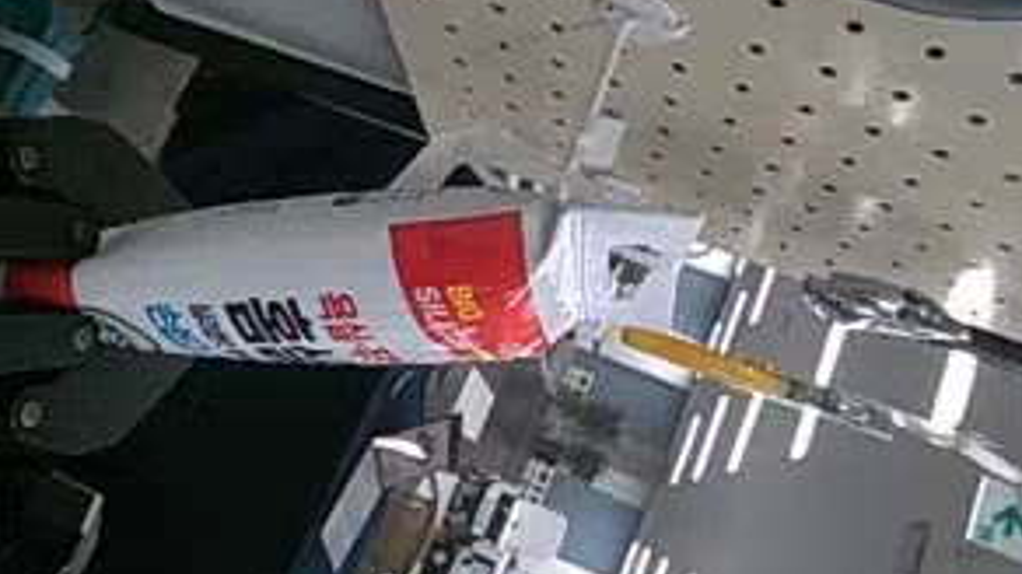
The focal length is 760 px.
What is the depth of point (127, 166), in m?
0.121
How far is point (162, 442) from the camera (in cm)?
150.5
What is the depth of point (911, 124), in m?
0.306
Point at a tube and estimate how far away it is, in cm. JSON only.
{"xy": [334, 288], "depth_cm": 9.4}
